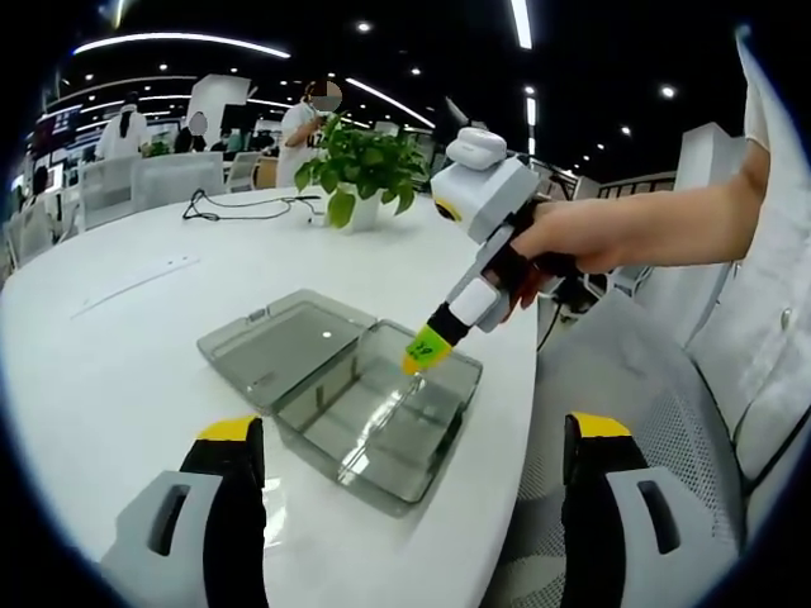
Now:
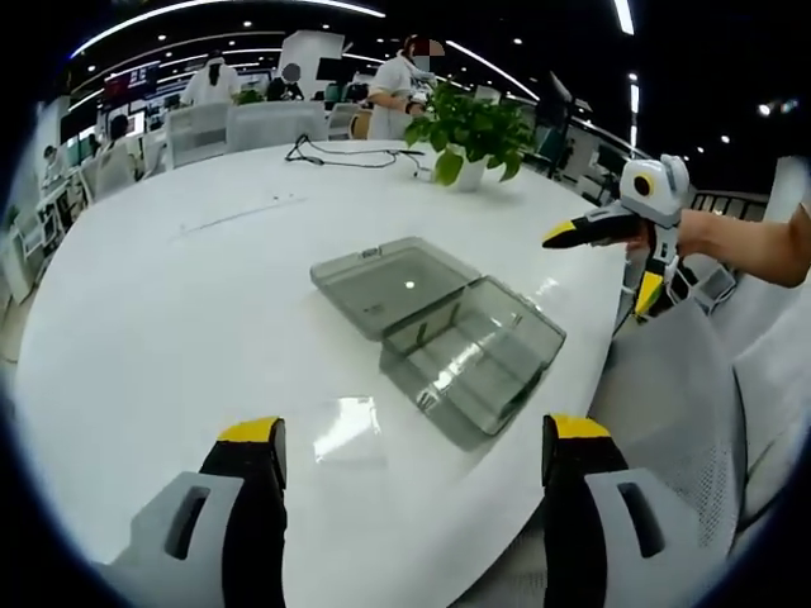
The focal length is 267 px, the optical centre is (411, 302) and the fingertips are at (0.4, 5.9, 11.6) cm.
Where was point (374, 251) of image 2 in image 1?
[262, 312]
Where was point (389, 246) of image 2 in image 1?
[278, 304]
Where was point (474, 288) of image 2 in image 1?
[372, 335]
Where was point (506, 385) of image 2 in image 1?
[427, 434]
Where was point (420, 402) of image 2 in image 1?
[333, 474]
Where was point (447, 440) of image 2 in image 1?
[375, 509]
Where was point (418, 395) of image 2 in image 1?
[330, 467]
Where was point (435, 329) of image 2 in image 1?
[336, 389]
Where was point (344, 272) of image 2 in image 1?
[232, 341]
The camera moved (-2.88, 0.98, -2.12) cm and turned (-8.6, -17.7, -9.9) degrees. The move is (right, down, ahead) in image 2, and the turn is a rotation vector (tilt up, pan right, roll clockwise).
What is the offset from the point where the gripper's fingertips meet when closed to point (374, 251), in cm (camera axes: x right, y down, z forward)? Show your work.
In image 1: (262, 312)
Lens distortion: too large to triangulate
Depth ~ 31.6 cm
Right of the camera = (x - centre x) * depth / focal length = (374 - 411) * 31.6 / 267 = -4.4 cm
Down from the camera = (y - centre y) * depth / focal length = (251 - 302) * 31.6 / 267 = -6.0 cm
Offset = (right, down, depth) - fingertips = (-4.4, -6.0, 31.6) - (0.4, 5.9, 11.6) = (-4.8, -11.9, 20.0) cm
Between the fingers? no
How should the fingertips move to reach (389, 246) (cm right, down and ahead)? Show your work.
In image 1: (278, 304)
Lens distortion: too large to triangulate
Depth ~ 33.0 cm
Right of the camera = (x - centre x) * depth / focal length = (389 - 411) * 33.0 / 267 = -2.7 cm
Down from the camera = (y - centre y) * depth / focal length = (246 - 302) * 33.0 / 267 = -6.9 cm
Offset = (right, down, depth) - fingertips = (-2.7, -6.9, 33.0) - (0.4, 5.9, 11.6) = (-3.1, -12.8, 21.4) cm
Between the fingers? no
